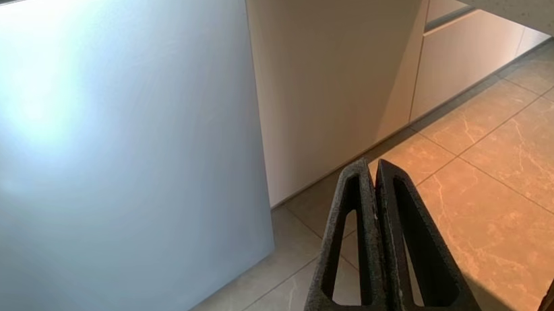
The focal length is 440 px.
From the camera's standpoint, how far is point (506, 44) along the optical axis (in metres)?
1.677

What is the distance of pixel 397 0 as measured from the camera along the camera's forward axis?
1.133 m

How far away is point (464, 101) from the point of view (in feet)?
5.702

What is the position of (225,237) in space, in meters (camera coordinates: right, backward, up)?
(-0.121, -1.055, -0.196)

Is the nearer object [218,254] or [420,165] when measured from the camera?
[218,254]

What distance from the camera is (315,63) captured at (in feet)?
3.475

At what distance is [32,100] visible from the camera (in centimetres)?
64.7

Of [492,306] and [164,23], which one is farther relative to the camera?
[492,306]

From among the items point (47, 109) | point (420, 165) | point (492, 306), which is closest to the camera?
point (47, 109)

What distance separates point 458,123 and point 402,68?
1.595 ft

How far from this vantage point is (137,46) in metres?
0.700

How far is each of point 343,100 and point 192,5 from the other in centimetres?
58.2

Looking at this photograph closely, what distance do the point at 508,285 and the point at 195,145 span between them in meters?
0.912

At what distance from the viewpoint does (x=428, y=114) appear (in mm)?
1566

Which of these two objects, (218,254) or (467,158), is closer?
(218,254)

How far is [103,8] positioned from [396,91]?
932 millimetres

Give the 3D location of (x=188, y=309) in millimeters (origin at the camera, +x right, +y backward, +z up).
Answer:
(-220, -1106, -389)

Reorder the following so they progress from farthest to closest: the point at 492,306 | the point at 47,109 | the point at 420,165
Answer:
1. the point at 420,165
2. the point at 492,306
3. the point at 47,109

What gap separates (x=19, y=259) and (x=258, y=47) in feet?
1.870

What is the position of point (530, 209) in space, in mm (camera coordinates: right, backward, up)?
(816, -1304, -172)

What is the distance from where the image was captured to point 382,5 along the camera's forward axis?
1104 millimetres

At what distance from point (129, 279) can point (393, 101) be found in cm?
91.2

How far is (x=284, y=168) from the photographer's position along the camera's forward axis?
119.5 centimetres
